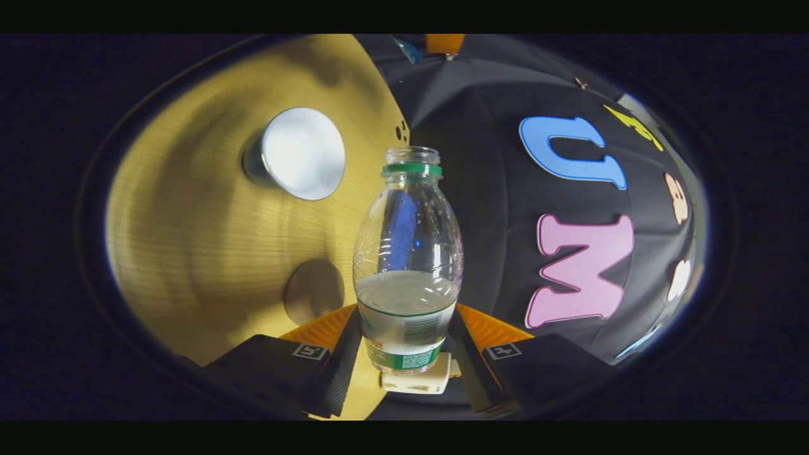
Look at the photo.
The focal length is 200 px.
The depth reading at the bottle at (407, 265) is 4 inches.
